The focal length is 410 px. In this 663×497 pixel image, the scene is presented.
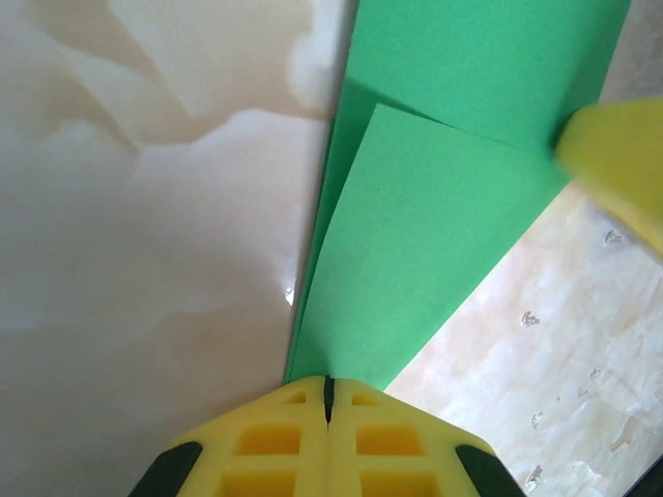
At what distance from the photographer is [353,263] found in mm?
88

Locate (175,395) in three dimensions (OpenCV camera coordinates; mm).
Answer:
(-28, 26, 75)

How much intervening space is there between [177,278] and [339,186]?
0.113ft

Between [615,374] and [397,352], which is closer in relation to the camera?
[397,352]

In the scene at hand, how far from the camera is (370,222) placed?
0.087 meters

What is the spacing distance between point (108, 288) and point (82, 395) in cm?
1.9

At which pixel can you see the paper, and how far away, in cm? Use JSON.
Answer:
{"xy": [436, 207], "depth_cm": 9.6}

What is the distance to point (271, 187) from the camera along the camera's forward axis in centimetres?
7.4

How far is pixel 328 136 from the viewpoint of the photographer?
77mm

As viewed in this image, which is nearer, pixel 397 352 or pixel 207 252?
pixel 207 252

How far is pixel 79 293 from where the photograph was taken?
6.1 cm

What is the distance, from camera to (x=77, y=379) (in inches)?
2.55

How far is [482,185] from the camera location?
104 millimetres

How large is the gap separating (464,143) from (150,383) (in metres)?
0.084

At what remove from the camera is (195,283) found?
7.1 centimetres

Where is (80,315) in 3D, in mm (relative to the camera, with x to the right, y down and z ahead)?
(-38, 10, 62)

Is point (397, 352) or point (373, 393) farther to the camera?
point (397, 352)

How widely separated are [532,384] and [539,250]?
59 mm
